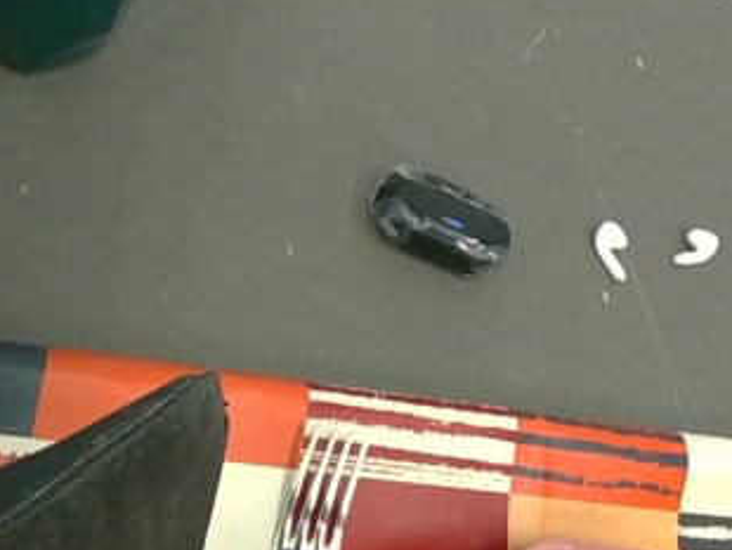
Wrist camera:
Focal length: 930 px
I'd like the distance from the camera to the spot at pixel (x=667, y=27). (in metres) 0.604 metres
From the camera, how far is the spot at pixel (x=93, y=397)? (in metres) 0.329 metres
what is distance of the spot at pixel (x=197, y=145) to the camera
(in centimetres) 41.0 centimetres
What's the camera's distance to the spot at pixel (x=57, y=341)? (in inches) 13.6 inches
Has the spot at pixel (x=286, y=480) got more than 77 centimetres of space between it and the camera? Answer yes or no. no
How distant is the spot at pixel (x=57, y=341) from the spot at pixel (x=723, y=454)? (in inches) 11.8 inches
